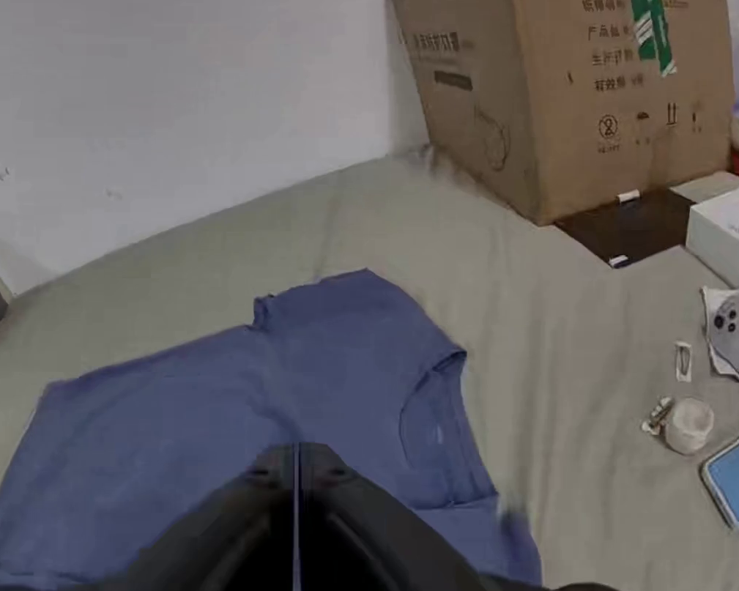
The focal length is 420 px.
Is the distance from the camera to pixel x=38, y=250 smaller than the distance from the camera to pixel x=629, y=286?
a) No
b) Yes
Answer: a) No
Can you tell me whether pixel x=261, y=199 or pixel x=483, y=157 is closer to the camera?
a) pixel x=261, y=199
b) pixel x=483, y=157
Answer: b) pixel x=483, y=157
What depth would a depth sensor at the camera report for pixel x=364, y=51?
a) 1.933 m
b) 3.787 m
c) 7.420 m
d) 0.987 m
Answer: d) 0.987 m
